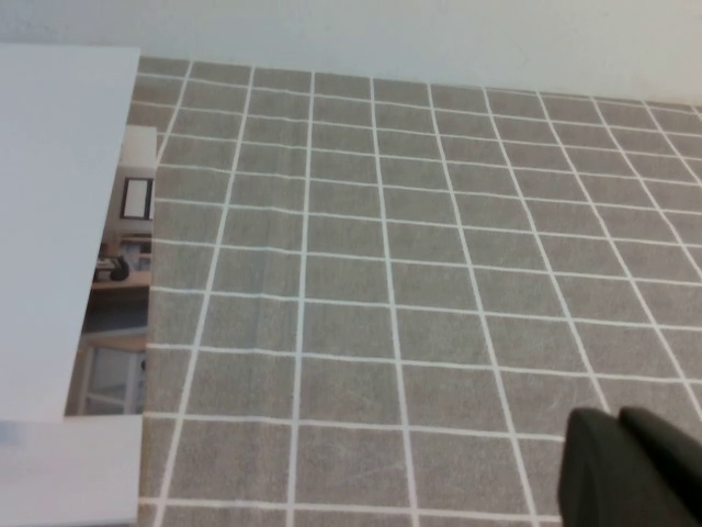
What's the range from the camera to the spot at (240, 291)? 344 millimetres
Compared with the spot at (396, 155), is the spot at (185, 496) farther from the camera? Answer yes or no. no
How much larger is the depth of the spot at (361, 91) than that of the spot at (267, 389)? 236 millimetres
Depth estimate for the spot at (689, 156), please. 528 millimetres
Give me the range from the camera to the spot at (563, 210). 445 millimetres
dist the spot at (689, 156) to the spot at (563, 210)? 158 millimetres
The spot at (396, 155) from the spot at (267, 389), distance? 230 millimetres
